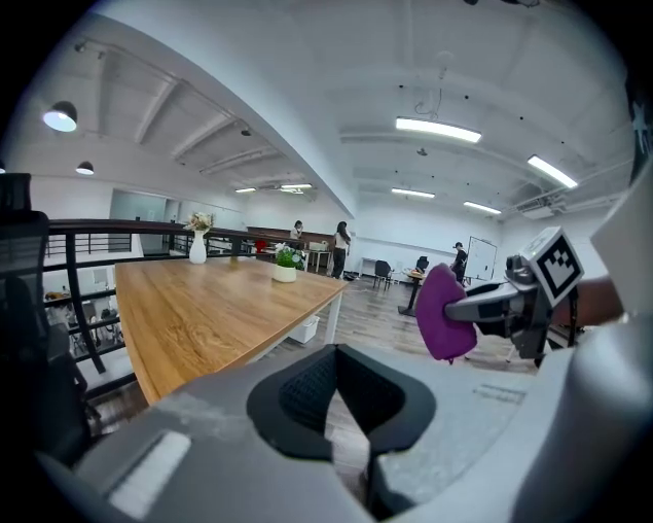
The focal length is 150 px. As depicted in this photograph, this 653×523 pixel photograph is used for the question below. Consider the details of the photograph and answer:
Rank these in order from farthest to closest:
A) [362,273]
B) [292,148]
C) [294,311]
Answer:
[362,273] → [292,148] → [294,311]

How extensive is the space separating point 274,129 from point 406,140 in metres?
2.664

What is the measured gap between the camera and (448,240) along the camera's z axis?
4470mm

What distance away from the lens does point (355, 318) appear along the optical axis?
2.155 metres

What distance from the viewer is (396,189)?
3856mm

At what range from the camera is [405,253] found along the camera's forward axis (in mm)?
4952

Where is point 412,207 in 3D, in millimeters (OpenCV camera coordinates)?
(2943, -1869, 4745)

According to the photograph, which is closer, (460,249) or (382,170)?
(460,249)

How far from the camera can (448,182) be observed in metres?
3.454

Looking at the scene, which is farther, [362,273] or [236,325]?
[362,273]

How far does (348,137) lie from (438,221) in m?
3.999

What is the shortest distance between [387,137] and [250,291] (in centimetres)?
369.7

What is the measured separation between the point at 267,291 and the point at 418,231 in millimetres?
5474

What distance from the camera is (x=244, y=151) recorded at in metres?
3.828

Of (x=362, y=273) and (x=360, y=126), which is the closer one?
(x=360, y=126)

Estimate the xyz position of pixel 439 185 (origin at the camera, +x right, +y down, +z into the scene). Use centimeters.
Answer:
(338.3, -230.7, 378.0)

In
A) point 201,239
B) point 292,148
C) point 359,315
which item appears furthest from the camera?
point 359,315

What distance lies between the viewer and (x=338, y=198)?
345.7 centimetres

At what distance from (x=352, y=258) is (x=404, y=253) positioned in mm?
1838

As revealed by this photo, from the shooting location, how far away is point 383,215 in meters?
5.059

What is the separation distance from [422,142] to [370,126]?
1.083 meters

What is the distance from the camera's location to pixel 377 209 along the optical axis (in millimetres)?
5090

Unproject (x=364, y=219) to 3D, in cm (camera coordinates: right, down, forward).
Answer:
(132.8, -146.7, 524.6)
